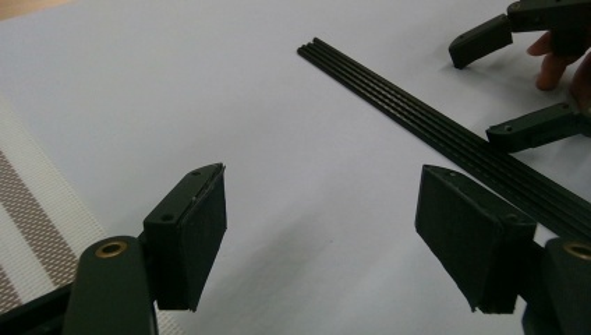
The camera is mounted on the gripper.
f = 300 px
* **the surface at <133, 264> depth (from camera):** 6.2 cm
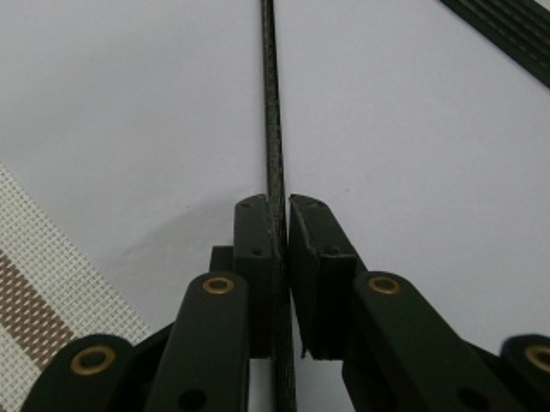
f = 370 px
* **the surface at <372, 74> depth (from camera):** 14.0 cm
